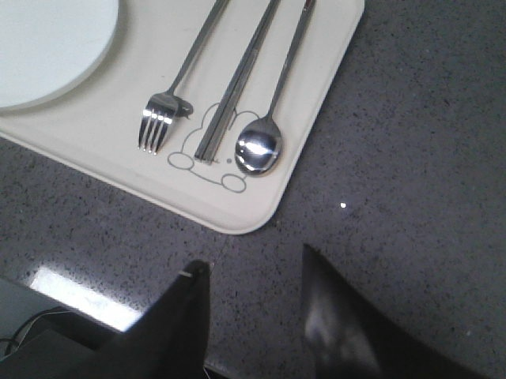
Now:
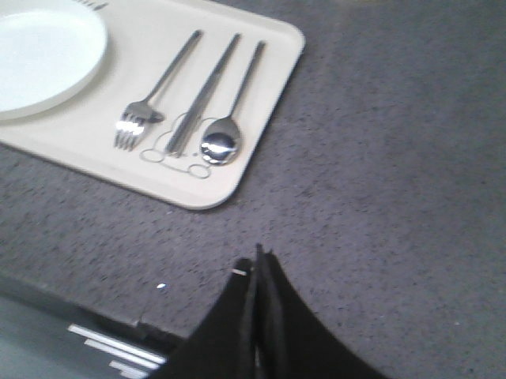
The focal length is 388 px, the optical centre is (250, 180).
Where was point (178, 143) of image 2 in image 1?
[209, 147]
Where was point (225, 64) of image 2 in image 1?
[267, 33]
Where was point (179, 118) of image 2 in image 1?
[209, 111]
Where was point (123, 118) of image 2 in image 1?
[147, 114]
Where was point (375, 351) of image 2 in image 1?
out of view
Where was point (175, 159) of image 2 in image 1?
[207, 167]
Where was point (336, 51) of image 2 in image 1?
[405, 15]
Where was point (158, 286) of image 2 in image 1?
hidden
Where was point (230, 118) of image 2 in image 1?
[270, 116]
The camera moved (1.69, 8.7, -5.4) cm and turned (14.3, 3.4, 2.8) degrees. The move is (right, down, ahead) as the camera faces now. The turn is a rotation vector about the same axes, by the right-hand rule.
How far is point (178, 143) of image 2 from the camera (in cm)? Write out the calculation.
Match in image 1: (209, 147)
Lens distortion: small
Corrected for the turn = (209, 147) rotated by (-14.3, -3.4, -2.8) degrees = (186, 247)
Disparity in y = 247 − 143 = 104 px
Pixels from centre = 247 − 180 = 67 px
Depth = (focal length × move down − pixels from centre × move ahead) ÷ disparity = (388 × 8.7 − 67 × (-5.4)) ÷ 104 = (3375.6 − (-361.8)) ÷ 104 = 3737.4 ÷ 104 = 35.9 cm
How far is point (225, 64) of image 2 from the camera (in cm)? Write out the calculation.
Match in image 1: (267, 33)
Lens distortion: small
Corrected for the turn = (267, 33) rotated by (-14.3, -3.4, -2.8) degrees = (239, 136)
Disparity in y = 136 − 64 = 72 px
Pixels from centre = 136 − 180 = -44 px
Depth = (focal length × move down − pixels from centre × move ahead) ÷ disparity = (388 × 8.7 − (-44) × (-5.4)) ÷ 72 = (3375.6 − 237.6) ÷ 72 = 3138 ÷ 72 = 43.6 cm
